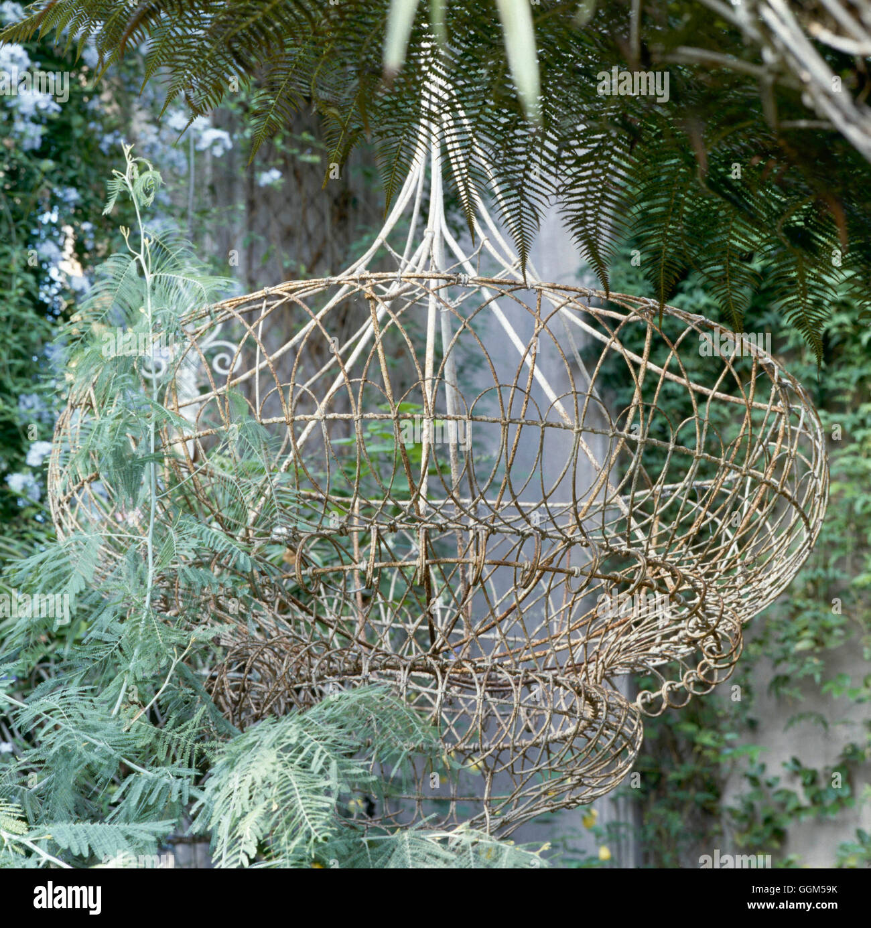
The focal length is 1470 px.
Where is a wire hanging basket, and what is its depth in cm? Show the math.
Pixel: (479, 503)
Opposite edges: (72, 397), (786, 586)
Size in pixels = √((786 - 72)² + (586 - 397)²) = 739 px
Actual size ≈ 66.0 cm
Depth = focal length × actual size / size in pixels = 1470 × 66.0 / 739 = 131.3 cm
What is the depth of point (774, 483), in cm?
117.3
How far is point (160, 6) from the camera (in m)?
0.749
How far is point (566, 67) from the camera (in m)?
0.756
